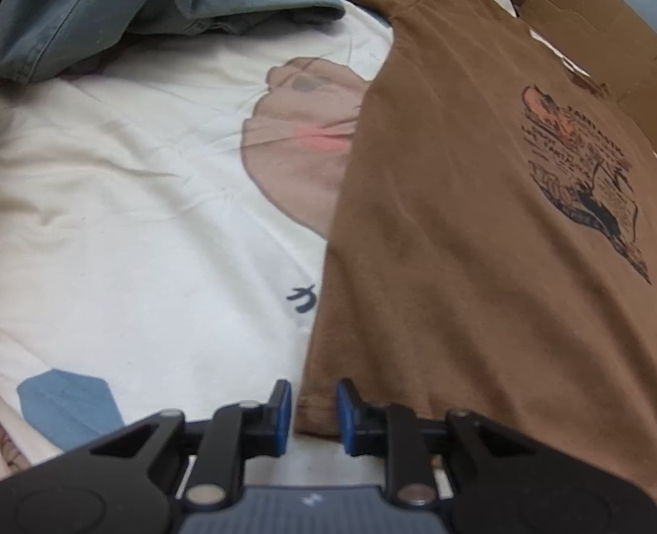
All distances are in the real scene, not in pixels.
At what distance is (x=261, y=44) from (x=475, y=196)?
210 millimetres

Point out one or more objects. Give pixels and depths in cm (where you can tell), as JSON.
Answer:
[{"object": "cardboard box", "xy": [607, 48]}, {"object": "grey-blue garment", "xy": [120, 13]}, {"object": "brown T-shirt", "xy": [485, 252], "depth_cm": 20.9}, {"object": "cream duvet", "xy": [120, 228], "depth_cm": 16.7}]

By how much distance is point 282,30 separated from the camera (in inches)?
10.40

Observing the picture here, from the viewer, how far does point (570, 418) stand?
17.5 cm

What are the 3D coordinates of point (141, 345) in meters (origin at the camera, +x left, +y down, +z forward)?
(0.086, 0.035, 0.145)

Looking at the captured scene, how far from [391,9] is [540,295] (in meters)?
0.31

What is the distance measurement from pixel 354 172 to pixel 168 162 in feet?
0.36

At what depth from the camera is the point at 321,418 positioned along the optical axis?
147 millimetres

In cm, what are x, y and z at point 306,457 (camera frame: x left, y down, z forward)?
(0.9, 8.3, 14.0)

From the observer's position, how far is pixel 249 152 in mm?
203

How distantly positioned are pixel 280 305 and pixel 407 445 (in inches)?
4.23

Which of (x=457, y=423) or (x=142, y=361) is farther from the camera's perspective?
(x=142, y=361)

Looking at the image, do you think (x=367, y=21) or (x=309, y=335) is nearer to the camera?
(x=309, y=335)

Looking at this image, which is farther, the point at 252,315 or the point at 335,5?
the point at 335,5

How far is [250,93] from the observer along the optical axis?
0.23 meters

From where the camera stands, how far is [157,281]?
0.525 ft

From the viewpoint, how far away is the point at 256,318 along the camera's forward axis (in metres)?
0.16

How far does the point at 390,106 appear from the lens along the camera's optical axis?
0.24m
